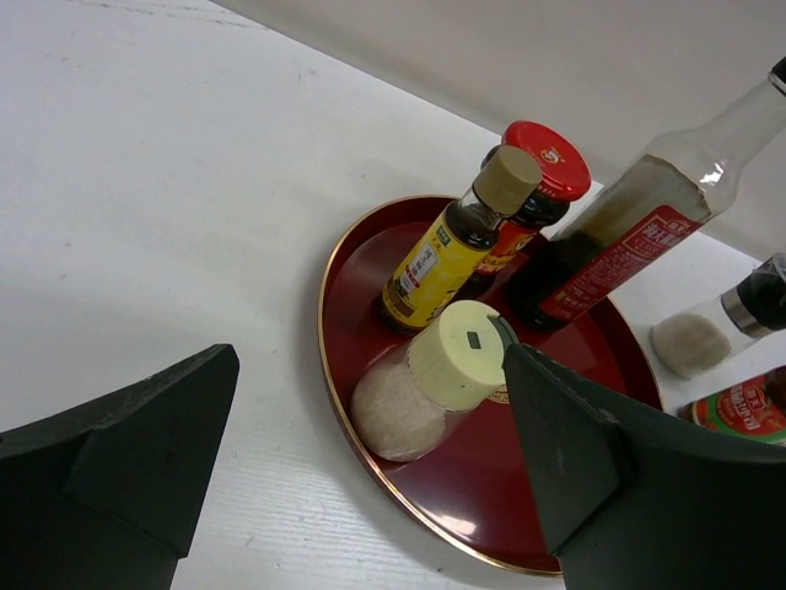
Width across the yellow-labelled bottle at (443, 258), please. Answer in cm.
I'd estimate 3.4 cm.
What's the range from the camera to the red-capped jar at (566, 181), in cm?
Somewhere near 29.6 cm.
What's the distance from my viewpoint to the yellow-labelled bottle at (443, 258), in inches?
Approximately 11.3 in.
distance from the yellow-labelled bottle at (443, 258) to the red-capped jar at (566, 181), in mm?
Looks like 92 mm.
